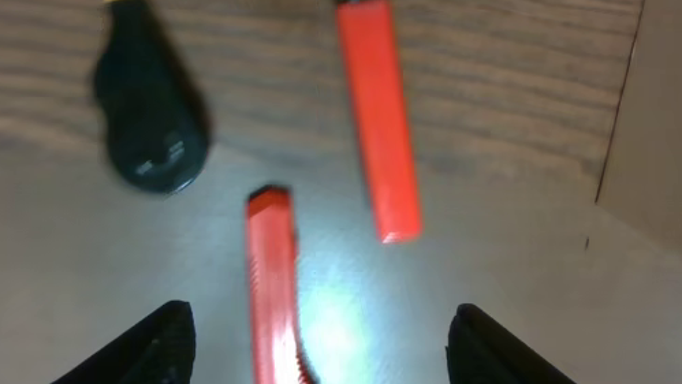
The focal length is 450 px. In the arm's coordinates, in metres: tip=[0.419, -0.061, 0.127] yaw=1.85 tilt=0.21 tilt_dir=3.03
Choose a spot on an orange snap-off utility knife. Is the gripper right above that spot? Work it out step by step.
Orange snap-off utility knife: pixel (362, 3)
Spot straight below the gripper: (295, 168)
Gap right in the image: about 0.027 m
Gap up in the image: about 0.076 m
Image right, in the arm's axes = (cos(yaw), sin(yaw)) = (cos(1.85), sin(1.85)) = (-0.276, 0.961)
Image up, in the arm's axes = (-sin(yaw), cos(yaw)) = (-0.961, -0.276)
Move = gap right * image right + gap up * image up = 0.027 * (-0.276, 0.961) + 0.076 * (-0.961, -0.276) = (-0.080, 0.005) m
New position = tip + move = (0.419, -0.061) + (-0.080, 0.005) = (0.339, -0.056) m
Distance to move = sqrt((-0.080)^2 + 0.005^2) = 0.080 m
Lined up (within 0.02 m)? 0.080 >= 0.02, so no
